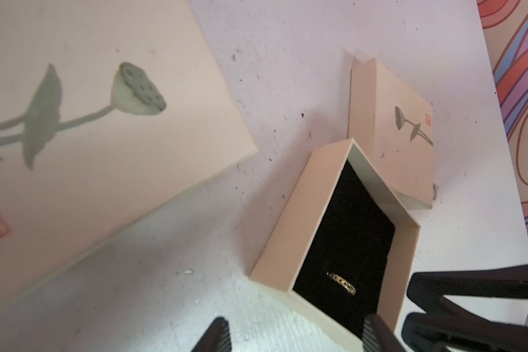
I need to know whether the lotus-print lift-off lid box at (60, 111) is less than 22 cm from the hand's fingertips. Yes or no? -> Yes
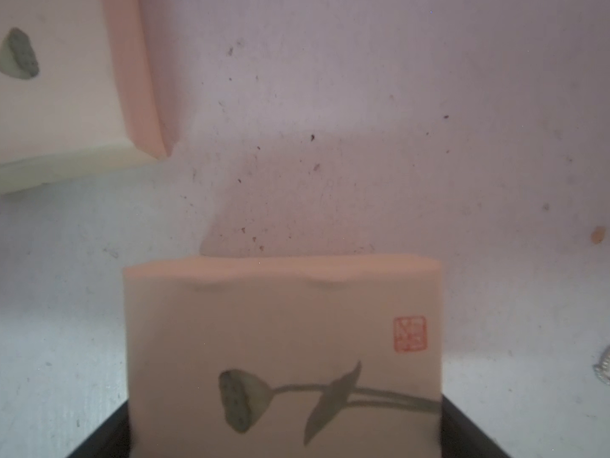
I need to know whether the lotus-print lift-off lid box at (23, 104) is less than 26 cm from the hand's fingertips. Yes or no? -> Yes
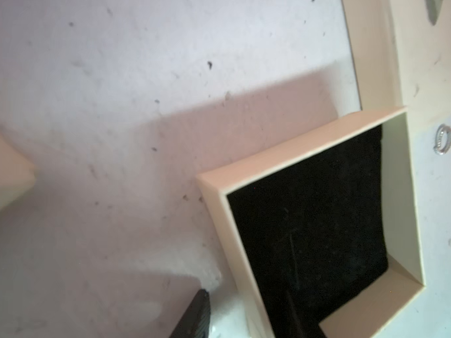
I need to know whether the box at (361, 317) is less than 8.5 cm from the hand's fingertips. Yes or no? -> Yes
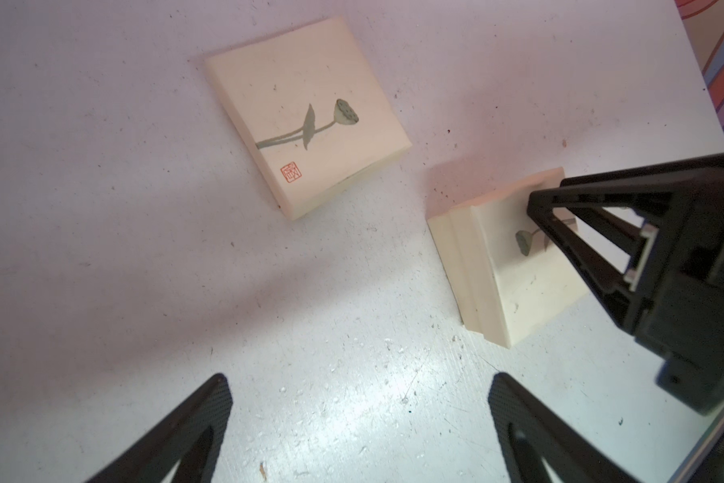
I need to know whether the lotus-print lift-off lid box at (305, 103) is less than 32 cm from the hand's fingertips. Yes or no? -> Yes
